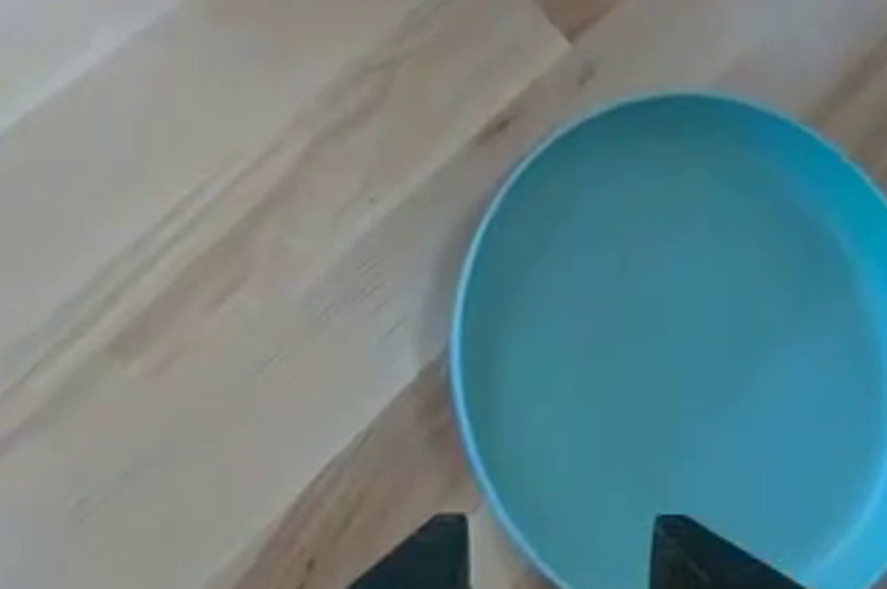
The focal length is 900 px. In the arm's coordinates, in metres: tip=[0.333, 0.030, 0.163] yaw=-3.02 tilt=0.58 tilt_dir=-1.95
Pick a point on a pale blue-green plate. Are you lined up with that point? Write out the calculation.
Pale blue-green plate: pixel (701, 364)
Where the gripper would land: (354, 546)
Error right in the image ≈ 0.122 m
Error up in the image ≈ 0.064 m
Image right, in the arm's axes = (cos(yaw), sin(yaw)) = (cos(-3.02), sin(-3.02)) = (-0.993, -0.121)
Image up, in the arm's axes = (-sin(yaw), cos(yaw)) = (0.121, -0.993)
Move = error right × image right + error up × image up = 0.122 × (-0.993, -0.121) + 0.064 × (0.121, -0.993) = (-0.113, -0.078) m
Target = tip + move = (0.333, 0.030) + (-0.113, -0.078) = (0.220, -0.048) m
Length of the move = √((-0.113)² + (-0.078)²) = 0.137 m
Lined up (within 0.02 m)? 0.137 ≥ 0.02, so no
